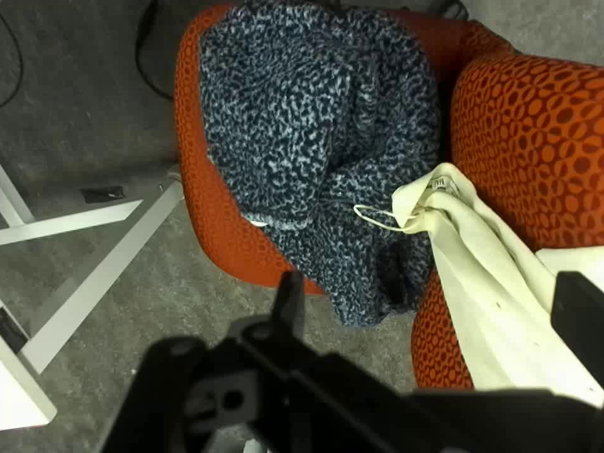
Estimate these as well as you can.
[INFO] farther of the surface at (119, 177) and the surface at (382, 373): The surface at (382, 373).
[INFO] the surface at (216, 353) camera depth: 0.12 m.
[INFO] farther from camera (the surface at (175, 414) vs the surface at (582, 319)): The surface at (582, 319).
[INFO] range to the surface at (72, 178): 1.47 m.
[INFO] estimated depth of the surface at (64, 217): 1.29 m.
